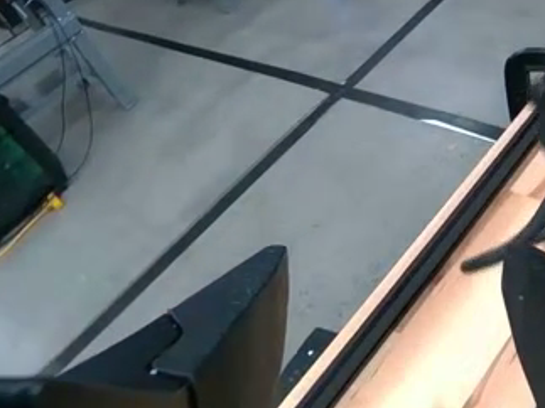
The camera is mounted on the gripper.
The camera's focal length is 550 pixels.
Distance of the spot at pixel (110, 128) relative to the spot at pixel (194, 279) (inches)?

about 55.9in

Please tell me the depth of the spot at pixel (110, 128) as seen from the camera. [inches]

about 122.8in

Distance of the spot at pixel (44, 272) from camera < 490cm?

yep

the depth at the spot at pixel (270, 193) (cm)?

about 215.8cm

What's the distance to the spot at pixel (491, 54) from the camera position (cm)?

about 215.1cm

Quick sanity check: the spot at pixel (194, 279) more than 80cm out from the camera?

yep

